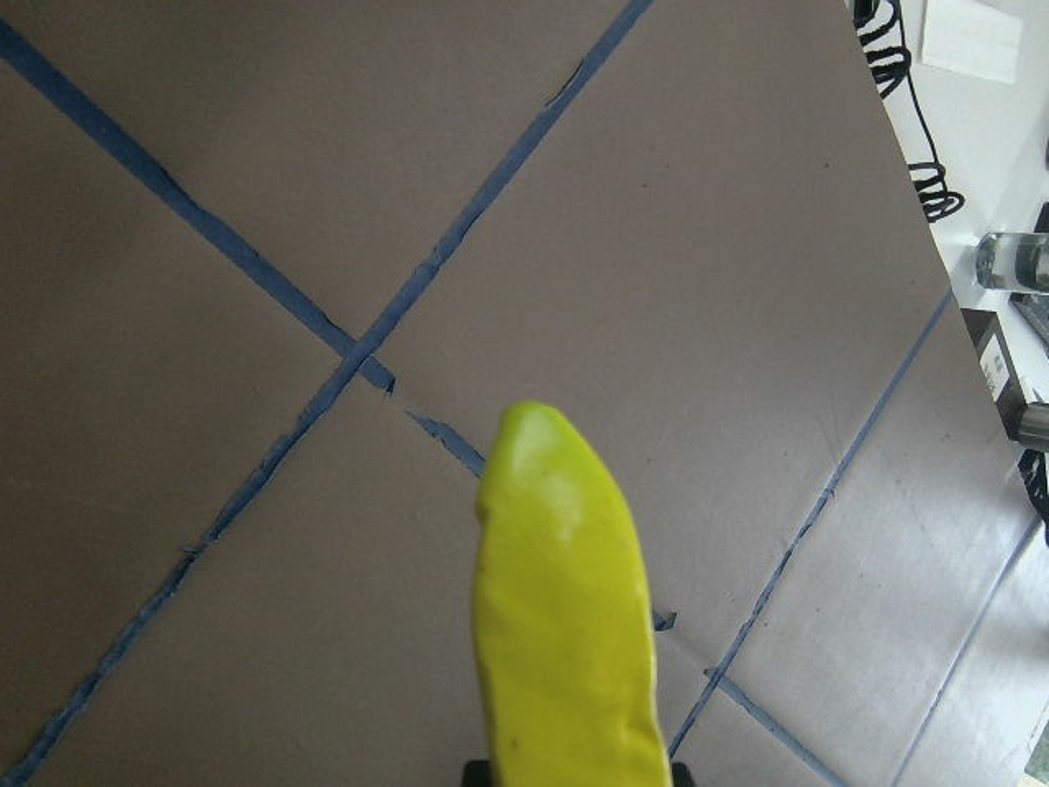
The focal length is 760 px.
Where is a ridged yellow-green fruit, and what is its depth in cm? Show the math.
Location: (563, 618)
Edge pixels: (474, 608), (646, 588)
Size in the image = √((646 − 474)² + (608 − 588)²) = 173 px
Real size ≈ 3.4 cm
Depth = focal length × real size ÷ size in the image = 760 × 3.4 ÷ 173 = 14.9 cm
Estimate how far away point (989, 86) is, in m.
0.831
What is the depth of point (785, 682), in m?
0.638
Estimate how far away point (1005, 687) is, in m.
0.955
